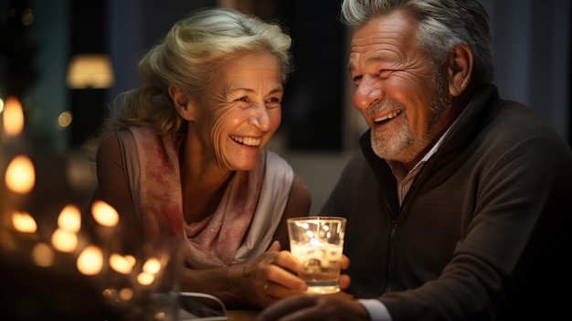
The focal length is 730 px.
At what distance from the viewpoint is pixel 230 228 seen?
7.40 feet

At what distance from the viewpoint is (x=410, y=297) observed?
1622 millimetres

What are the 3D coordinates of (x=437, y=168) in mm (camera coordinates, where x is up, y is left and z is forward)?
(-25, -453, 2176)

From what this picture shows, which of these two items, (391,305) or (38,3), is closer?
(391,305)

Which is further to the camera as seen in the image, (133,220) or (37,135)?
(37,135)

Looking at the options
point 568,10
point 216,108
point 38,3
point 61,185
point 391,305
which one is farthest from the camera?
point 38,3

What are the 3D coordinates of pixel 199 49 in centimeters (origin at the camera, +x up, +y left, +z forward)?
(35, 27, 228)

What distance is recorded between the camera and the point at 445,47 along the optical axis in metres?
2.28

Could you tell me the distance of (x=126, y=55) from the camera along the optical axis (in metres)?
5.69

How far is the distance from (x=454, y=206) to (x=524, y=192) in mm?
291

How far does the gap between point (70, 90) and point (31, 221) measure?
4.71 meters

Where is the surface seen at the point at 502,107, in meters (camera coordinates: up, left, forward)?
(0.16, -0.65, 2.20)

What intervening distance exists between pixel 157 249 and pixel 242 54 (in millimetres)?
859

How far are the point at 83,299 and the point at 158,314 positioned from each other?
168mm

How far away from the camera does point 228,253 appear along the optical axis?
222cm

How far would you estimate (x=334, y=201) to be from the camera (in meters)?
2.57

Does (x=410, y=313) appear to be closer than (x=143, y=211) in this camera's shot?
Yes

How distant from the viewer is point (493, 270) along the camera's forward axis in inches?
67.6

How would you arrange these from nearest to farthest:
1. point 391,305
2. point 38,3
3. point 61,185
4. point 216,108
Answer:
1. point 391,305
2. point 61,185
3. point 216,108
4. point 38,3

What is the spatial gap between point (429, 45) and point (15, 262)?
55.5 inches

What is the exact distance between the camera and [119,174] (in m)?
2.28

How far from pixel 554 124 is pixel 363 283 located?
9.83 ft

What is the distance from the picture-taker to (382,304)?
5.20ft
